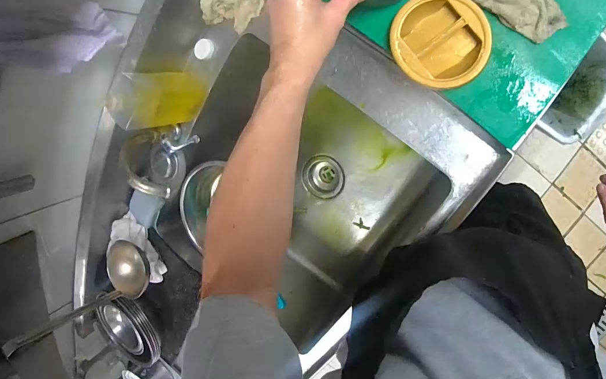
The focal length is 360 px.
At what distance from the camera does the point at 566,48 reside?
368mm

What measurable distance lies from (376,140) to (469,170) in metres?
0.41

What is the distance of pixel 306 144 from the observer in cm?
99.8

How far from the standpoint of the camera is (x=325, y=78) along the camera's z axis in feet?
1.86

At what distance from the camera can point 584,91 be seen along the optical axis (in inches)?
26.23

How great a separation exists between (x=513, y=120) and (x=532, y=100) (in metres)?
0.04

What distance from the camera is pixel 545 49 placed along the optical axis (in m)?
0.38

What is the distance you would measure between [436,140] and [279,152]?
0.951ft

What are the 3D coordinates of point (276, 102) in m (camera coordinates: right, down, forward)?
(-0.026, -0.082, 0.331)

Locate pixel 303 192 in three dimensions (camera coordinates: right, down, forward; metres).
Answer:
(0.002, 0.009, 1.014)

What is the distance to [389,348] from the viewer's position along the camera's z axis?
267 mm

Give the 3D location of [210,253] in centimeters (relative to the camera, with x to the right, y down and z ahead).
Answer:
(-8.9, 6.0, 32.6)

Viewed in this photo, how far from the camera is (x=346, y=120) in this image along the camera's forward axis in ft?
3.07

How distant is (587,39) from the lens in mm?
350

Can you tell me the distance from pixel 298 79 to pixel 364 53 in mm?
244

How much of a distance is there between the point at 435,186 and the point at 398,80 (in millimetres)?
402

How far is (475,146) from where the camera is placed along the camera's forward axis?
0.49 m
